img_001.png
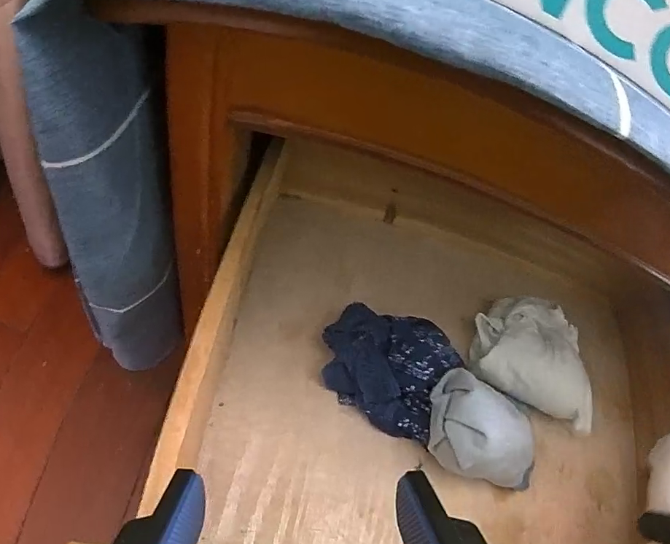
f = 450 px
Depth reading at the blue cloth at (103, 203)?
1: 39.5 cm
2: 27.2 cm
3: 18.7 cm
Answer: 3
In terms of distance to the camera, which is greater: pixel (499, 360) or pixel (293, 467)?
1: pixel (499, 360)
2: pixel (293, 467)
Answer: 1
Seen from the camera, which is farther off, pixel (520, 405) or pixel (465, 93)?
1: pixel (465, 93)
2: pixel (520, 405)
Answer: 2
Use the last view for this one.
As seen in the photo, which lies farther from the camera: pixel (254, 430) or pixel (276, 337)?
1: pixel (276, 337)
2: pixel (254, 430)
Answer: 1
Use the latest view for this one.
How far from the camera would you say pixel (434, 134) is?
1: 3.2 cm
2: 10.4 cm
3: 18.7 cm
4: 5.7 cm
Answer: 3
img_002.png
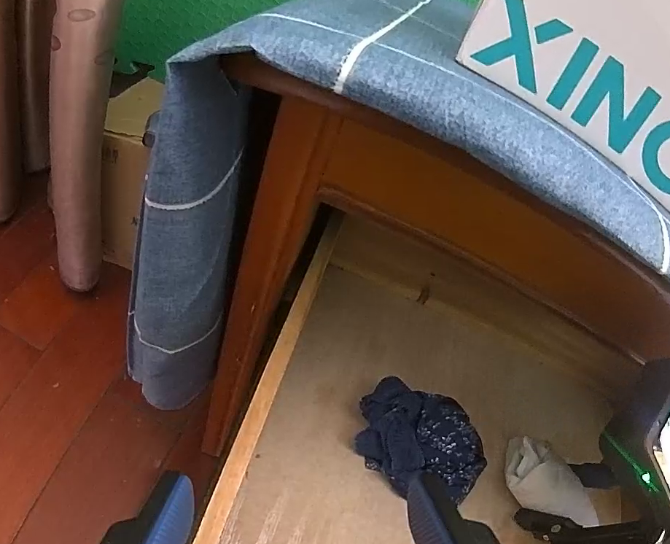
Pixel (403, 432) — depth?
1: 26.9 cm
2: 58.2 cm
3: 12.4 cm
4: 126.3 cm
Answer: 1
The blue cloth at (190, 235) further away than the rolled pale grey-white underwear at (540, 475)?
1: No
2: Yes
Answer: 1
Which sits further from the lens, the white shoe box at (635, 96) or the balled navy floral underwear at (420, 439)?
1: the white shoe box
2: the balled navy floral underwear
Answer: 2
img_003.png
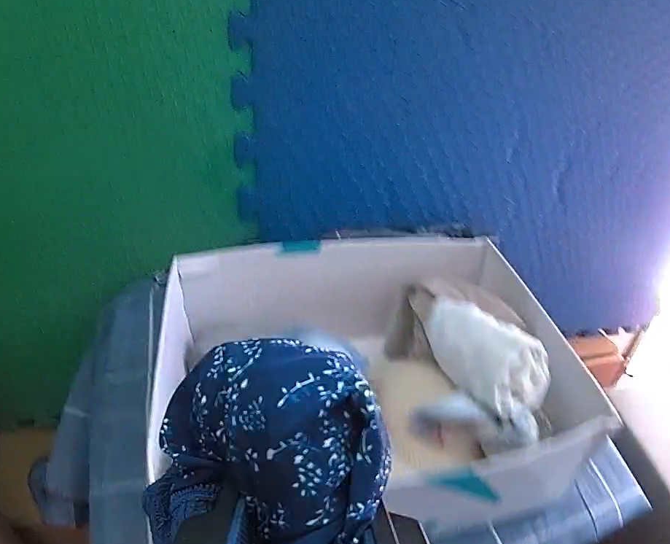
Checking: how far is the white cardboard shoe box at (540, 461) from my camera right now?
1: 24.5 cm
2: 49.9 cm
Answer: 1
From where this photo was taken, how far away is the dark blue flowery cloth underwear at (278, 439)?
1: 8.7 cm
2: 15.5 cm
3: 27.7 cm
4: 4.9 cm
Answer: 1
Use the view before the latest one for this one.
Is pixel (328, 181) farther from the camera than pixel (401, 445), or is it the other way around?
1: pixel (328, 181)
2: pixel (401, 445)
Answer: 2
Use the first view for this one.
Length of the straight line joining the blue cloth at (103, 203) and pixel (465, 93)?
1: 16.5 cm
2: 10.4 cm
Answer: 1
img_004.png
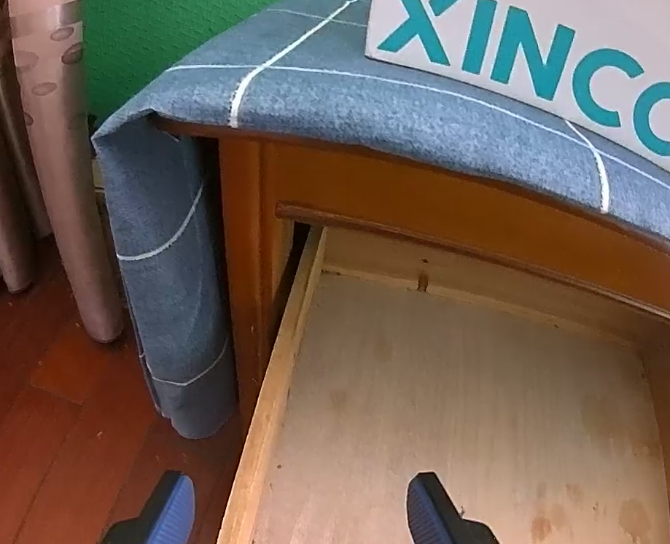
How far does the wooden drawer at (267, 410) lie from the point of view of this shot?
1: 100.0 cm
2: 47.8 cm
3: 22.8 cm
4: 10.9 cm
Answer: 3
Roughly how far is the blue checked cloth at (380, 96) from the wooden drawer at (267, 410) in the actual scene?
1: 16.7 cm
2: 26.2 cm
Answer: 1
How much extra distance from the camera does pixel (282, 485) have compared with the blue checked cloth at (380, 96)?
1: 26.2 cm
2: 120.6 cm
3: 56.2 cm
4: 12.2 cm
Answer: 4
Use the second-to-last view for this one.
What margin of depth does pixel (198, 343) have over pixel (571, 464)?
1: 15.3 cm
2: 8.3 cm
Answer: 1
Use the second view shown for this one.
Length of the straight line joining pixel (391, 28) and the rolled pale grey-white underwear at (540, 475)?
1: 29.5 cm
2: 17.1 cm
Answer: 1
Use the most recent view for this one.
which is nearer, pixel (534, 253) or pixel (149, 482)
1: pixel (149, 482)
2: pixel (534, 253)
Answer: 2
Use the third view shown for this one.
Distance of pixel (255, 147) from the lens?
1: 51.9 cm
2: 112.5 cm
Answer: 1
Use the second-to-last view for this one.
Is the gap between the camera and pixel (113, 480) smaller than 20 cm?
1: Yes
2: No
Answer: 2
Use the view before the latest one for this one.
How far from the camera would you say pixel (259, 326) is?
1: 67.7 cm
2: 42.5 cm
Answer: 2
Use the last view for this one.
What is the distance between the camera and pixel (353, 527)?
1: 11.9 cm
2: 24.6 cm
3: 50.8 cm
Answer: 2
